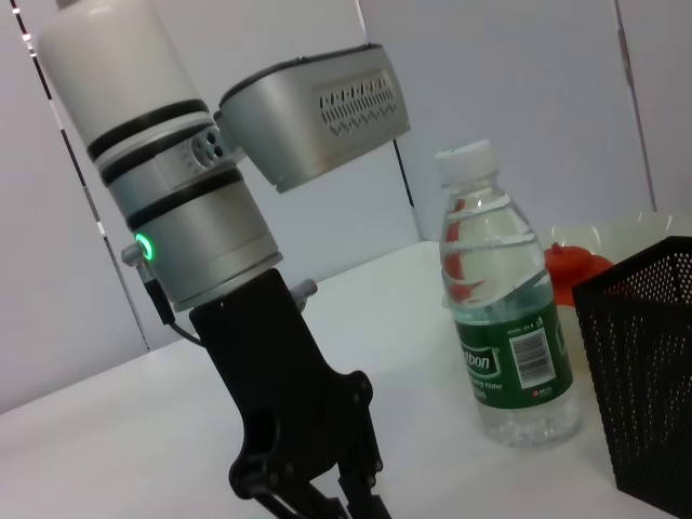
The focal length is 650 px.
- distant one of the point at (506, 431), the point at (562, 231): The point at (562, 231).
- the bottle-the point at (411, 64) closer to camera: The bottle.
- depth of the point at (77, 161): 78.3 centimetres.
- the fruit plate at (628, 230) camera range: 56.7 centimetres.
